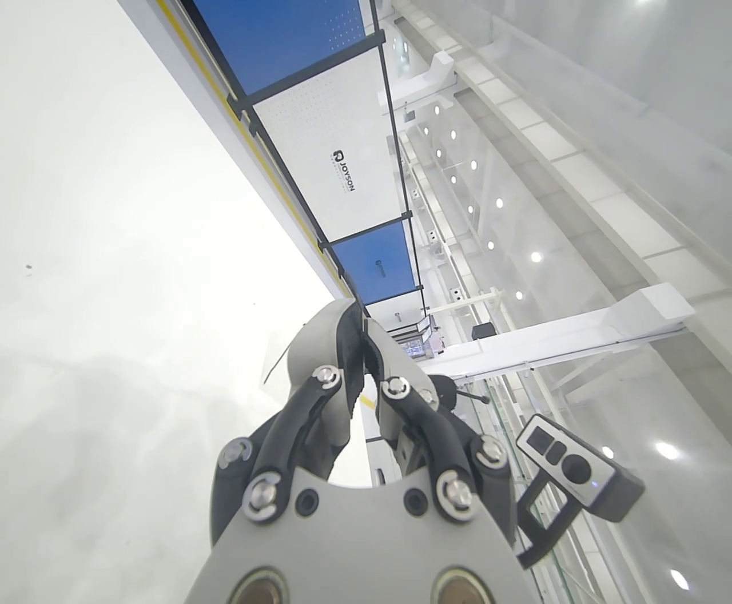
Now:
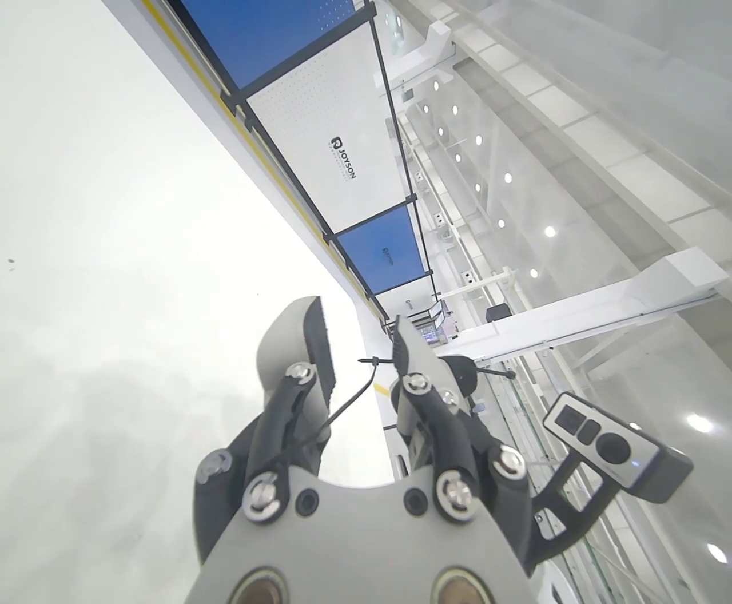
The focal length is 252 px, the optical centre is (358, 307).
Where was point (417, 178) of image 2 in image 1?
[413, 195]
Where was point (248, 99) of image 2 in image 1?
[254, 106]
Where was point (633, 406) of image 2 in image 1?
[606, 431]
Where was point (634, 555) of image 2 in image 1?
[602, 581]
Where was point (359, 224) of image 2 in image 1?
[355, 235]
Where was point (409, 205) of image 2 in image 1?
[404, 221]
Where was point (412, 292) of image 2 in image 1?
[401, 305]
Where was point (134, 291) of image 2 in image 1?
[134, 291]
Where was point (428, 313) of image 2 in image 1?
[415, 327]
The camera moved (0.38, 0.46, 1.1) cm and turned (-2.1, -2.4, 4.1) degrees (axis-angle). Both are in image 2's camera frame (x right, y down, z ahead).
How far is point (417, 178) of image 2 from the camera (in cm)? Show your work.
In image 1: (413, 195)
Lens distortion: small
With the camera's turn undone = (413, 195) rotated by (2.1, 2.4, -4.1) degrees = (416, 178)
Parallax in x = 416 − 417 = -1 px, too small to triangulate
Depth by eye ≈ 542.6 cm
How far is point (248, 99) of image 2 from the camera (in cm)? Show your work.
In image 1: (254, 106)
Lens distortion: small
With the camera's turn undone = (254, 106) rotated by (2.1, 2.4, -4.1) degrees = (249, 102)
Parallax in y = 102 − 99 = 3 px, too small to triangulate
Depth by eye ≈ 147.0 cm
